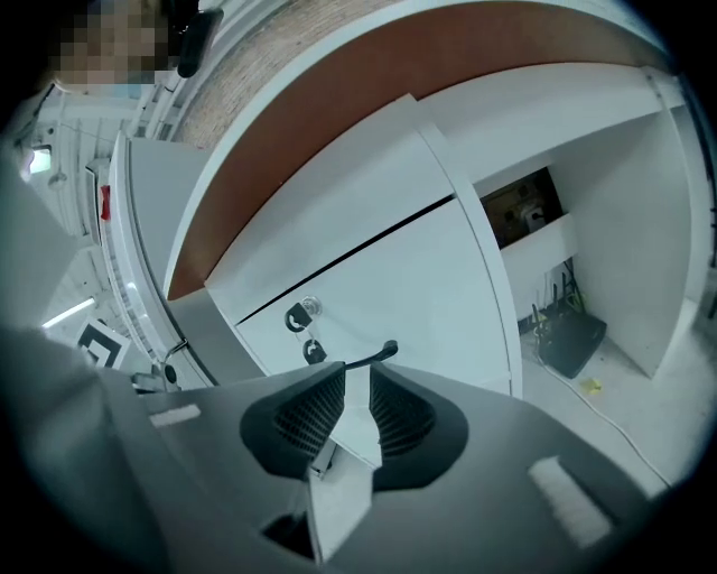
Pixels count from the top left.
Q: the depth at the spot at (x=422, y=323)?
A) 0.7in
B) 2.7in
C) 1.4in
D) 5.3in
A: D
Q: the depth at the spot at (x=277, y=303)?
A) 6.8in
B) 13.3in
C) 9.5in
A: A
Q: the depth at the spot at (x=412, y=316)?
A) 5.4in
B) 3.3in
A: A
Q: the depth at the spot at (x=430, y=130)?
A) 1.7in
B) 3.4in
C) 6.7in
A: B
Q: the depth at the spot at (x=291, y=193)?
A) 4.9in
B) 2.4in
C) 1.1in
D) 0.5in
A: A
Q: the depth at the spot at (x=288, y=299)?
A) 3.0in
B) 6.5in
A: B
